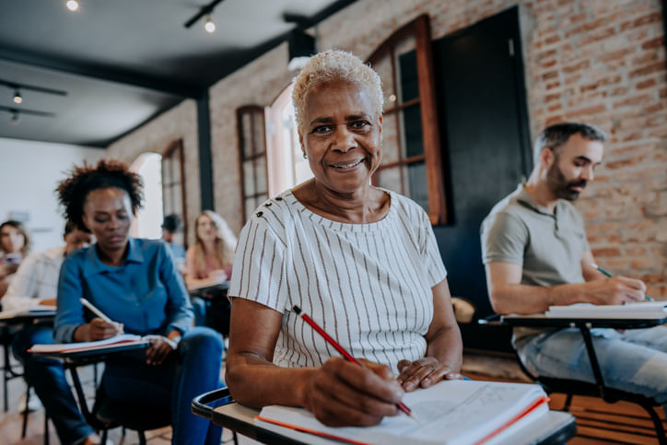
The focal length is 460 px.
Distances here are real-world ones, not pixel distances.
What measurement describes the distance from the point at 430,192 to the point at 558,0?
165 centimetres

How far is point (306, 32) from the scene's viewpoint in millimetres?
5281

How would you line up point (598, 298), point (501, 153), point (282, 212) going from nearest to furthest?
1. point (282, 212)
2. point (598, 298)
3. point (501, 153)

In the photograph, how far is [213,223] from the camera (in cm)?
484

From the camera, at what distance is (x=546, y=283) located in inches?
82.5

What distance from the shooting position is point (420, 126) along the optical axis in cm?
399

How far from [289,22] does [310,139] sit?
15.1ft

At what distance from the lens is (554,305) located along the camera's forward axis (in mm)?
1877

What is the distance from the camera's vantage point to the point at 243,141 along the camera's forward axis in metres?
6.26

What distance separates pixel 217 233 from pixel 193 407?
4.04 metres

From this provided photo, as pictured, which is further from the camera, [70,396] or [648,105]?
[648,105]

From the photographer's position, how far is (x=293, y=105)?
124cm

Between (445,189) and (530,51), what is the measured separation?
1.20 meters

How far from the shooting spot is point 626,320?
147cm

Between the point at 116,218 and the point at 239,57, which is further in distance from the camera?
the point at 239,57

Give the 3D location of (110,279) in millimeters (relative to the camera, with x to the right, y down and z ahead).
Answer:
(-972, 248, 2020)

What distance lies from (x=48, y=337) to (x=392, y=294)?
2655 mm

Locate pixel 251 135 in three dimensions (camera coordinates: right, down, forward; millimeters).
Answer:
(-1074, -1141, 6117)

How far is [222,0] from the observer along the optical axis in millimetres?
4629

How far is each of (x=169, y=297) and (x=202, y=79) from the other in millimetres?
5253

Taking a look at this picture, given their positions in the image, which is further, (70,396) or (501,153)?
(501,153)

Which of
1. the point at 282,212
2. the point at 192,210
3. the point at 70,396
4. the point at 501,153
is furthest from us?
the point at 192,210

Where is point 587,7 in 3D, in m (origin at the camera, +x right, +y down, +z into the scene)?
(1.70, -1.43, 3.10)
